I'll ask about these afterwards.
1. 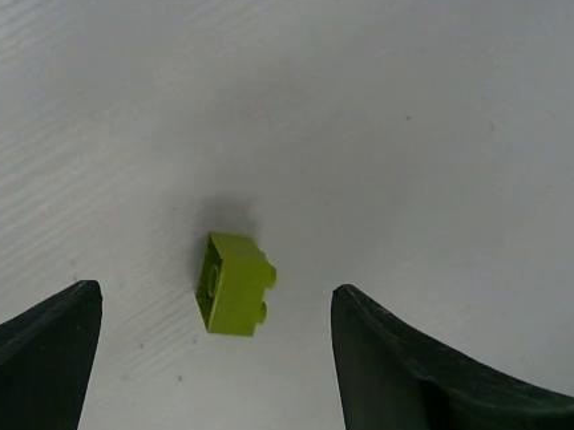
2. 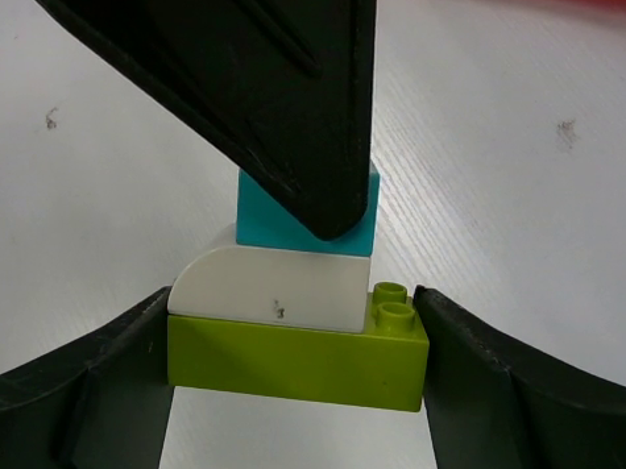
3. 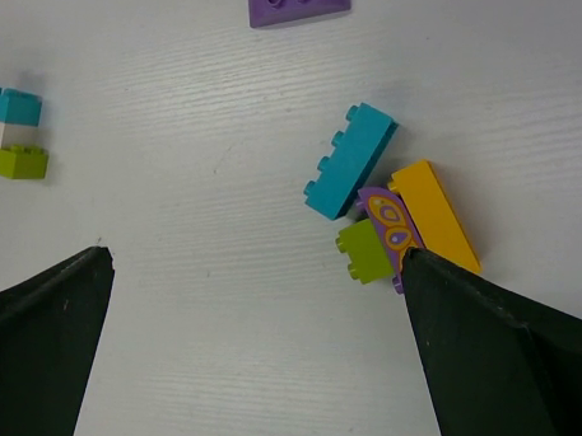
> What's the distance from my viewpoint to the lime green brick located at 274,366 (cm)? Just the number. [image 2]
12.5
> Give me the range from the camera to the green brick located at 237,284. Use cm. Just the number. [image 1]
19.8
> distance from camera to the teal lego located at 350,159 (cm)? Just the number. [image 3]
26.8
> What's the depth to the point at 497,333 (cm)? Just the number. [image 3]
9.3
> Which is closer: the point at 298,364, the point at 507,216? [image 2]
point at 298,364
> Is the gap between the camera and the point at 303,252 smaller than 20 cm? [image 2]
yes
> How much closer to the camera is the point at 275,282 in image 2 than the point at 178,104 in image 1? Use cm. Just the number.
8.3
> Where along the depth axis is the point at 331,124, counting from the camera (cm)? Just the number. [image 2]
10.0
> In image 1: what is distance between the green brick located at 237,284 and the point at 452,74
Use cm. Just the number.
13.2
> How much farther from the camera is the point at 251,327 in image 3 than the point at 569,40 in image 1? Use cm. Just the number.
7.8
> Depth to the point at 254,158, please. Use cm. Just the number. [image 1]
21.9
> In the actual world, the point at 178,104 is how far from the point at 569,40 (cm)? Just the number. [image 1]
17.9
